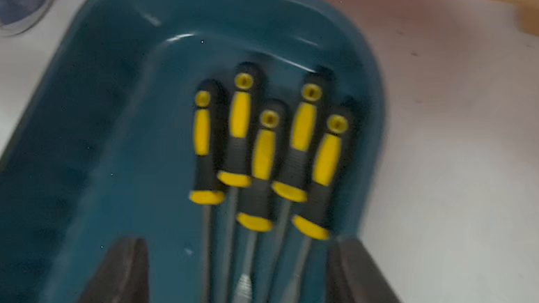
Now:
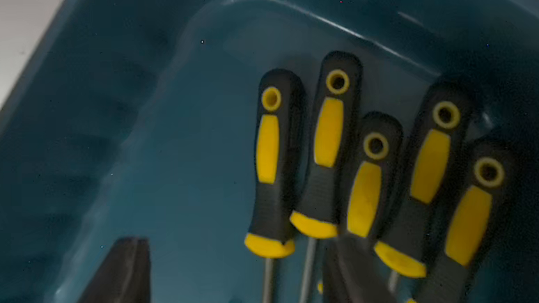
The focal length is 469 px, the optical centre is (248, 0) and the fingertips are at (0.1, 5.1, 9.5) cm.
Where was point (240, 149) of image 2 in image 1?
[183, 135]
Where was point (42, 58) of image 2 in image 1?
[40, 94]
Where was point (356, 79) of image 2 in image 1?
[257, 78]
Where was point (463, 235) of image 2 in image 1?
[324, 166]
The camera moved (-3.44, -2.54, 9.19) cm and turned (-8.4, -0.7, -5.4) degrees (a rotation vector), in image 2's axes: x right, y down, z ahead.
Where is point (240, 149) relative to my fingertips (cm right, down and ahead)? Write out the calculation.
In image 1: (183, 135)
Lens distortion: small
Without the rotation = (183, 135) rotated by (8.4, 0.7, 5.4) degrees = (182, 57)
Shift in y = 57 − 149 = -92 px
Pixels from centre = 57 − 0 = 57 px
Depth = (focal length × move down − pixels from centre × move ahead) / shift = (469 × (-2.54) − 57 × 9.19) / (-92) = (-1191.26 − 523.83) / (-92) = -1715.09 / (-92) = 18.6 cm
Right of the camera ≈ -0.3 cm
Down from the camera ≈ 5.5 cm
Offset = (right, down, depth) − fingertips = (-0.3, 5.5, 18.6) − (0.1, 5.1, 9.5) = (-0.4, 0.4, 9.1) cm
Would the fingertips close on that exact spot? no
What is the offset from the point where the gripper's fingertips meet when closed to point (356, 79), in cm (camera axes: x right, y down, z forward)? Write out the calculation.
In image 1: (257, 78)
Lens distortion: small
Without the rotation = (257, 78) rotated by (8.4, 0.7, 5.4) degrees = (259, 9)
Shift in x = 259 − 356 = -97 px
Pixels from centre = 259 − 248 = 11 px
Depth = (focal length × move right − pixels from centre × move ahead) / shift = (469 × (-3.44) − 11 × 9.19) / (-97) = (-1613.36 − 101.09) / (-97) = -1714.45 / (-97) = 17.7 cm
Right of the camera ≈ 4.0 cm
Down from the camera ≈ 2.8 cm
Offset = (right, down, depth) − fingertips = (4.0, 2.8, 17.7) − (0.1, 5.1, 9.5) = (3.9, -2.3, 8.2) cm
Would the fingertips close on that exact spot? no
